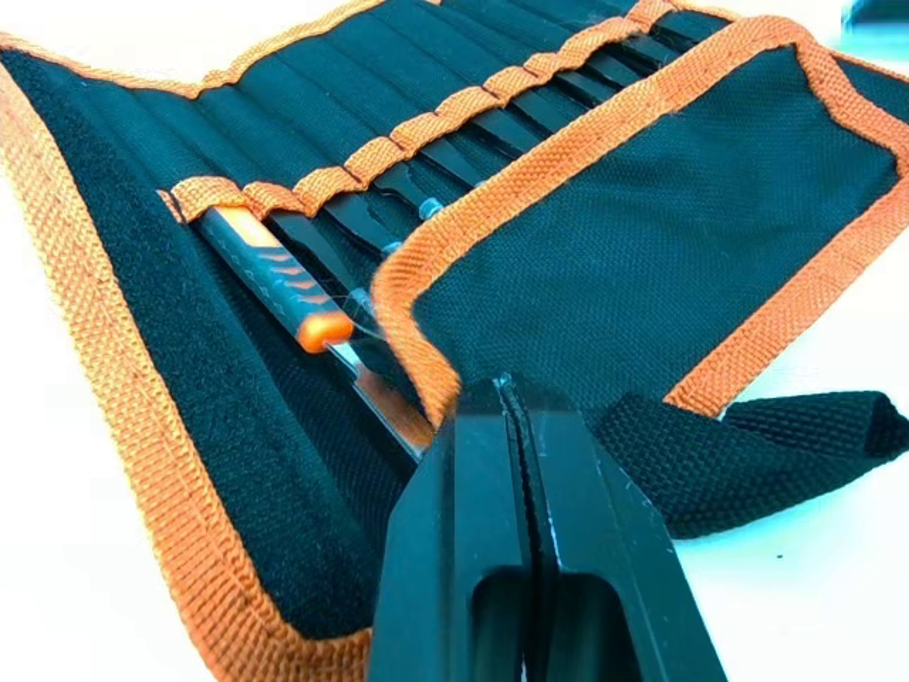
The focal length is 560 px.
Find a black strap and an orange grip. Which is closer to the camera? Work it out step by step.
Black strap: pixel (753, 441), depth: about 9.4 cm
Orange grip: pixel (269, 269), depth: about 11.5 cm
Depths: 9.4 < 11.5
Closer: black strap
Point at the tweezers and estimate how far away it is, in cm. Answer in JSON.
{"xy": [490, 121], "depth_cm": 14.4}
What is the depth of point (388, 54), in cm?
16.2
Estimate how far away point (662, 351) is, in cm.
11.3
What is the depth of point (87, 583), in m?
0.088
